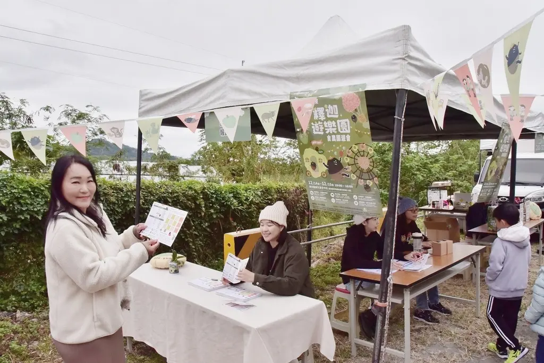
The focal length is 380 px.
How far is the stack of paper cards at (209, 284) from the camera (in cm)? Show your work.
Edge pixels: (189, 282), (225, 287)
Real span ≈ 27.2 cm
Apparent span = √((225 - 189)² + (287 - 282)²) = 36 px
Depth = focal length · real span / apparent span = 380 · 27.2 / 36 = 287.1 cm
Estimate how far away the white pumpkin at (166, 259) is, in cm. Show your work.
Edge pixels: (149, 261), (186, 260)
Real span ≈ 32.4 cm
Apparent span = √((186 - 149)² + (261 - 260)²) = 37 px
Depth = focal length · real span / apparent span = 380 · 32.4 / 37 = 332.8 cm
